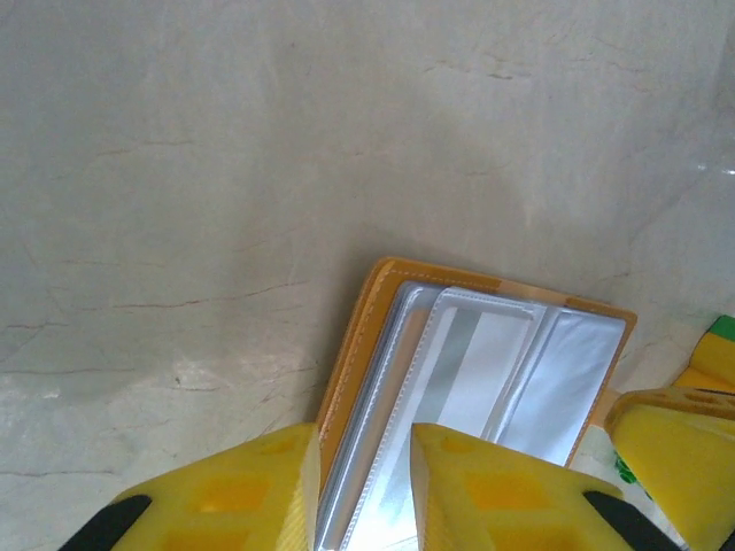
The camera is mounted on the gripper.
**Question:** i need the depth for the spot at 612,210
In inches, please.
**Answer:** Maybe 7.1 in.

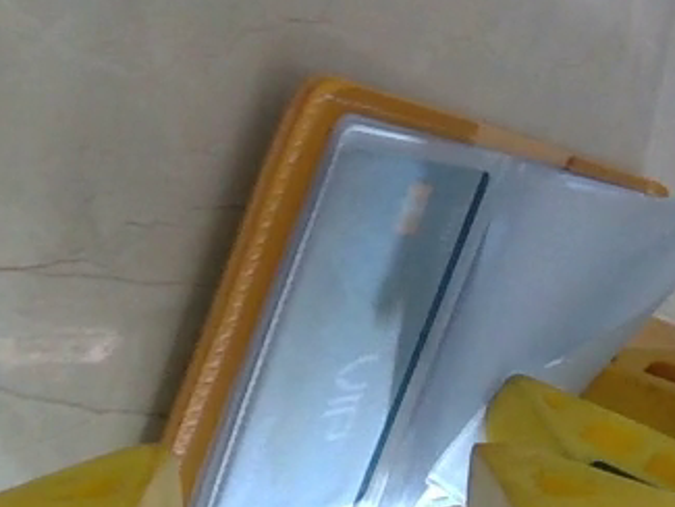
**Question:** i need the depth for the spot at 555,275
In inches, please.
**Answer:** Maybe 8.2 in.

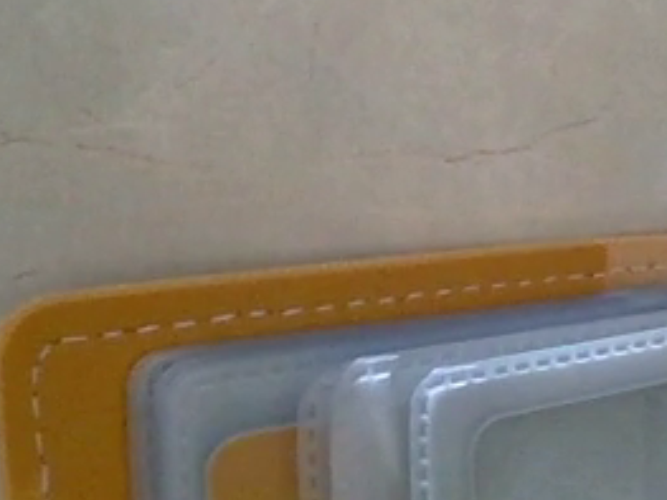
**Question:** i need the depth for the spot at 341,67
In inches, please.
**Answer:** Maybe 3.5 in.

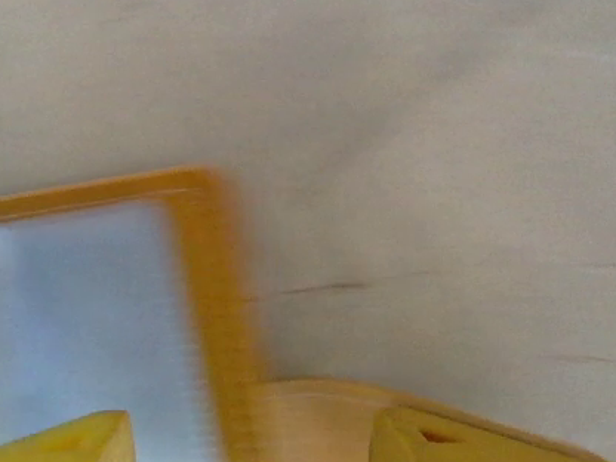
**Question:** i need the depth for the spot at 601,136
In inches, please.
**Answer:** Maybe 3.8 in.

